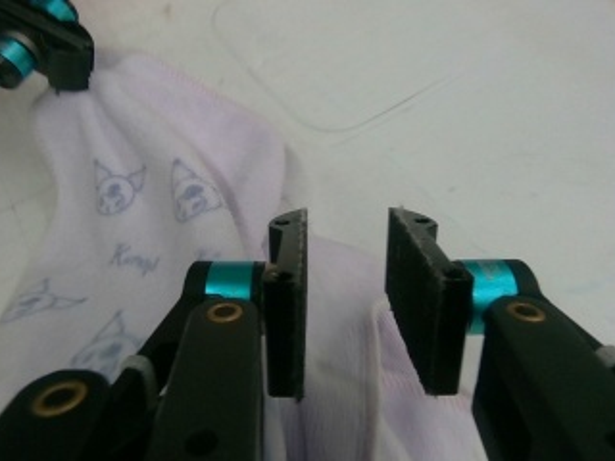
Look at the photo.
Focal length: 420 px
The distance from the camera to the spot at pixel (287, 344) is 7.6 centimetres.
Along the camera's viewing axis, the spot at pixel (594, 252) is 20.0 centimetres out.
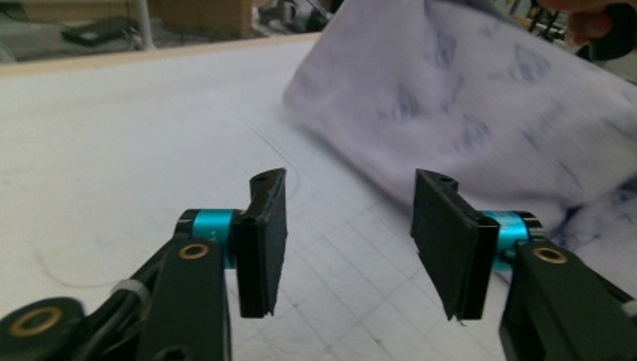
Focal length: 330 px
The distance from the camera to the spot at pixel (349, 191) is 22.1 centimetres.
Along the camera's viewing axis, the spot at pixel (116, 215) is 17.5 centimetres out.
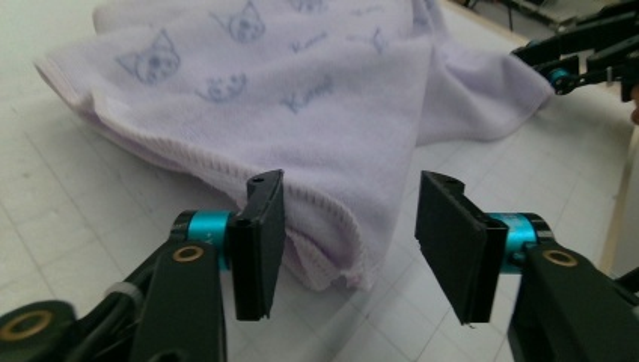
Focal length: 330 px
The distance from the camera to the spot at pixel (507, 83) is 25.0 centimetres.
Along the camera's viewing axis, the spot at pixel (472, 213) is 7.7 centimetres out.
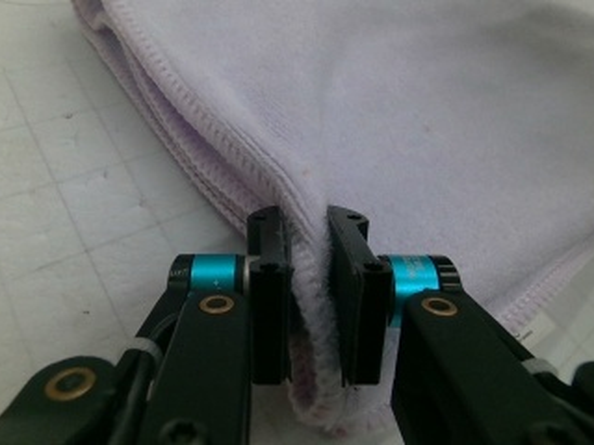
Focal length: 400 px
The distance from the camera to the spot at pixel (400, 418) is 7.4 centimetres.
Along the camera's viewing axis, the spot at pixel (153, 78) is 10.4 centimetres out.
